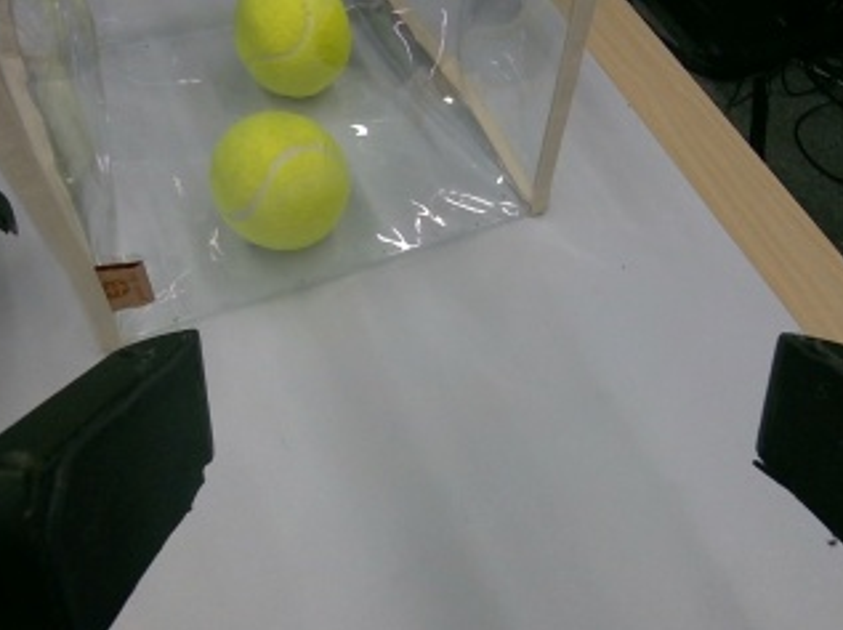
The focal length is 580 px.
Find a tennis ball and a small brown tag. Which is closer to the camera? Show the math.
Tennis ball: at (293, 30), depth ≈ 31.7 cm
Small brown tag: at (123, 280), depth ≈ 23.3 cm
Depths: 23.3 < 31.7
Closer: small brown tag
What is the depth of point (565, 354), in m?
0.31
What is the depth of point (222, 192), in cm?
27.0
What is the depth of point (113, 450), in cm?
6.4
